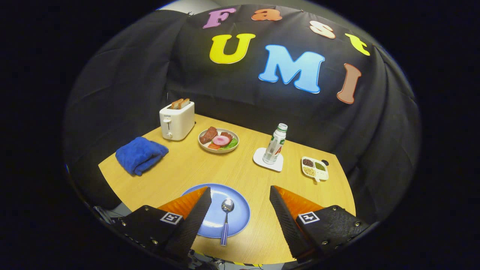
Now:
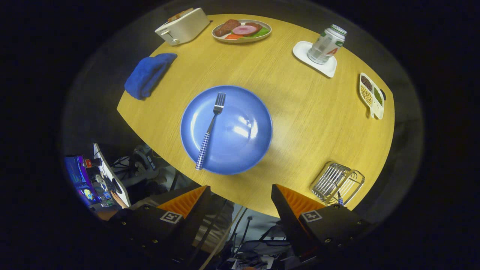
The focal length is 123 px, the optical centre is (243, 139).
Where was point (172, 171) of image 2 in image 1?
hidden
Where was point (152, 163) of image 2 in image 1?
hidden
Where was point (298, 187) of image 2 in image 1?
hidden
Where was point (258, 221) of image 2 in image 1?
hidden
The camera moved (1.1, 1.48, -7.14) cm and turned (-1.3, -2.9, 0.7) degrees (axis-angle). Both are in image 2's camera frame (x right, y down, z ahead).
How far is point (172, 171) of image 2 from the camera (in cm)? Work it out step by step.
In image 1: hidden, so can't triangulate
Estimated depth ≈ 95.7 cm
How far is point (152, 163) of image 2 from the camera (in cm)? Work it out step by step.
In image 1: hidden, so can't triangulate
Estimated depth ≈ 72.2 cm
